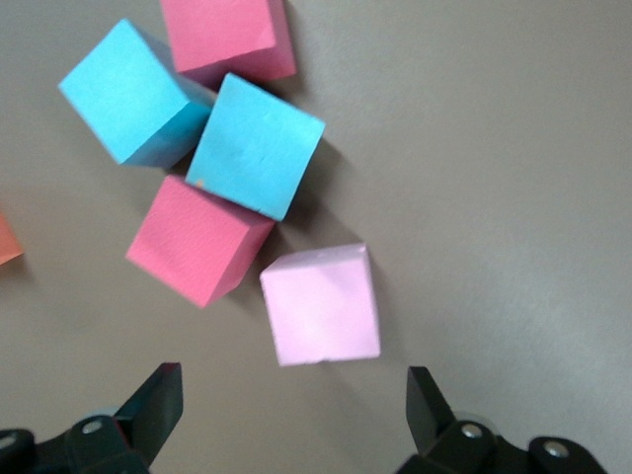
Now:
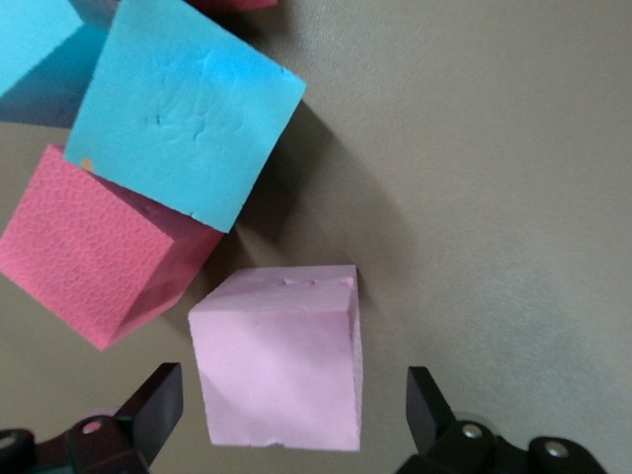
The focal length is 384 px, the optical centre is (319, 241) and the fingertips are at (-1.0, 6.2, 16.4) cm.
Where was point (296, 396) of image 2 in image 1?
[335, 321]
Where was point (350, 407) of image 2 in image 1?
[371, 325]
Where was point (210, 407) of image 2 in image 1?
[279, 337]
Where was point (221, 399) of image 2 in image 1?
[286, 330]
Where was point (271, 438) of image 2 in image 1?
[321, 354]
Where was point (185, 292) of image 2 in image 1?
[244, 276]
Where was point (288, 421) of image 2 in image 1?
[332, 340]
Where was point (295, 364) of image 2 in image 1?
[333, 299]
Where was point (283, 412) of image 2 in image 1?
[328, 334]
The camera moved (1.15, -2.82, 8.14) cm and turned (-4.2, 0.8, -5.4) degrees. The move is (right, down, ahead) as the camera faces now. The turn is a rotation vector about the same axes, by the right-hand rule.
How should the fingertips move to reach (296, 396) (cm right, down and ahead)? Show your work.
In image 1: (335, 321)
Lens distortion: small
Corrected for the turn = (335, 321) rotated by (4.2, -0.8, 5.4) degrees = (323, 293)
Shift in y = 293 − 396 = -103 px
Pixels from centre = 293 − 241 = 52 px
Depth = (focal length × move down − pixels from centre × move ahead) / shift = (384 × (-2.82) − 52 × 8.14) / (-103) = (-1082.88 − 423.28) / (-103) = -1506.16 / (-103) = 14.6 cm
Right of the camera = (x − centre x) × depth / focal length = (296 − 319) × 14.6 / 384 = -0.9 cm
Down from the camera = (y − centre y) × depth / focal length = (396 − 241) × 14.6 / 384 = 5.9 cm
From the fingertips = (right, down, depth) − fingertips = (-0.9, 5.9, 14.6) − (-1.0, 6.2, 16.4) = (0.1, -0.3, -1.8) cm
Between the fingers? yes
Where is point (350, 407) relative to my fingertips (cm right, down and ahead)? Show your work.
In image 1: (371, 325)
Lens distortion: small
Corrected for the turn = (371, 325) rotated by (4.2, -0.8, 5.4) degrees = (358, 300)
Shift in y = 300 − 407 = -107 px
Pixels from centre = 300 − 241 = 59 px
Depth = (focal length × move down − pixels from centre × move ahead) / shift = (384 × (-2.82) − 59 × 8.14) / (-107) = (-1082.88 − 480.26) / (-107) = -1563.14 / (-107) = 14.6 cm
Right of the camera = (x − centre x) × depth / focal length = (350 − 319) × 14.6 / 384 = 1.2 cm
Down from the camera = (y − centre y) × depth / focal length = (407 − 241) × 14.6 / 384 = 6.3 cm
From the fingertips = (right, down, depth) − fingertips = (1.2, 6.3, 14.6) − (-1.0, 6.2, 16.4) = (2.2, 0.1, -1.8) cm
Between the fingers? maybe
